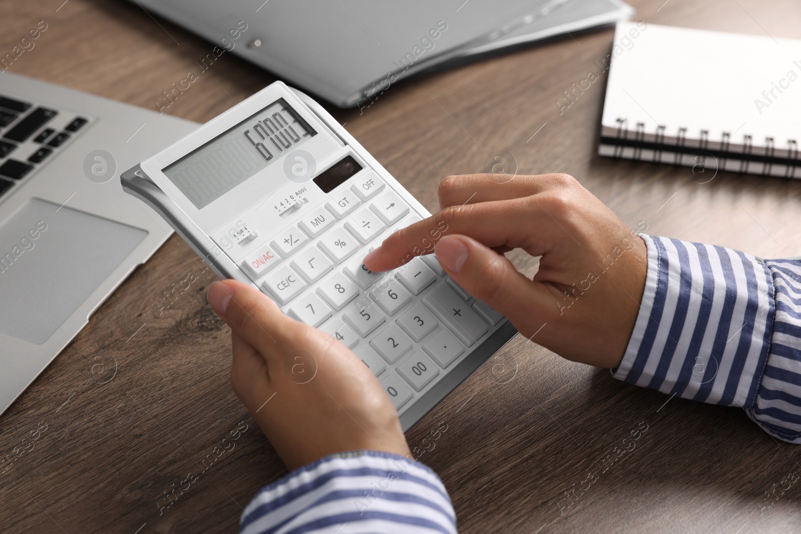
object width the shirt cuff near x=701, y=324:
67 mm
range to the calculator display screen:
437 mm
depth of the calculator near x=320, y=241:
425 mm
depth at the shirt cuff near x=701, y=324:
414 mm
